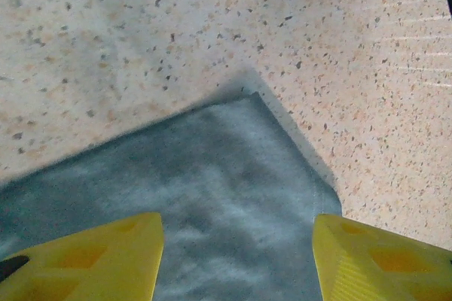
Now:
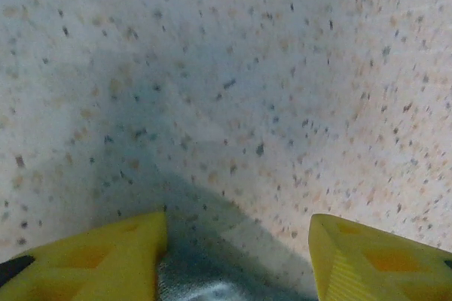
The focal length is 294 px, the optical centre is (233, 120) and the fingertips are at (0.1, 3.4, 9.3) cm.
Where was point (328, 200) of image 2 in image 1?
[331, 110]
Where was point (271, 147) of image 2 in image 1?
[305, 64]
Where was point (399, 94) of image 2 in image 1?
[381, 50]
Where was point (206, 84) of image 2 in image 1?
[275, 15]
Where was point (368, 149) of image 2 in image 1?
[358, 82]
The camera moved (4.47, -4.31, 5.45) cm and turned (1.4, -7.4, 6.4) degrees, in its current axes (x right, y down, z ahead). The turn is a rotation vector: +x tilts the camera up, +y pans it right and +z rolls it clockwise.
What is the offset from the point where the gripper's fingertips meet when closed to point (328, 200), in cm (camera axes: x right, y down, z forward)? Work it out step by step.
Same point in image 1: (331, 110)
Lens distortion: small
Corrected for the turn = (331, 110) rotated by (-1.4, 7.4, -6.4) degrees = (374, 103)
Disparity in y = 103 - 200 = -97 px
Pixels from centre = 103 - 120 = -17 px
Depth = (focal length × move down - pixels from centre × move ahead) / disparity = (294 × (-4.31) - (-17) × 5.45) / (-97) = (-1267.14 - (-92.65)) / (-97) = -1174.49 / (-97) = 12.1 cm
Right of the camera = (x - centre x) × depth / focal length = (328 - 233) × 12.1 / 294 = 3.9 cm
Down from the camera = (y - centre y) × depth / focal length = (200 - 120) × 12.1 / 294 = 3.3 cm
Offset = (right, down, depth) - fingertips = (3.9, 3.3, 12.1) - (0.1, 3.4, 9.3) = (3.8, -0.1, 2.8) cm
Between the fingers? no
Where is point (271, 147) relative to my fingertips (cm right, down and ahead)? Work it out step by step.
Same point in image 1: (305, 64)
Lens distortion: small
Corrected for the turn = (305, 64) rotated by (-1.4, 7.4, -6.4) degrees = (340, 59)
Disparity in y = 59 - 147 = -88 px
Pixels from centre = 59 - 120 = -61 px
Depth = (focal length × move down - pixels from centre × move ahead) / disparity = (294 × (-4.31) - (-61) × 5.45) / (-88) = (-1267.14 - (-332.45)) / (-88) = -934.69 / (-88) = 10.6 cm
Right of the camera = (x - centre x) × depth / focal length = (271 - 233) × 10.6 / 294 = 1.4 cm
Down from the camera = (y - centre y) × depth / focal length = (147 - 120) × 10.6 / 294 = 1.0 cm
Offset = (right, down, depth) - fingertips = (1.4, 1.0, 10.6) - (0.1, 3.4, 9.3) = (1.3, -2.4, 1.3) cm
Between the fingers? no
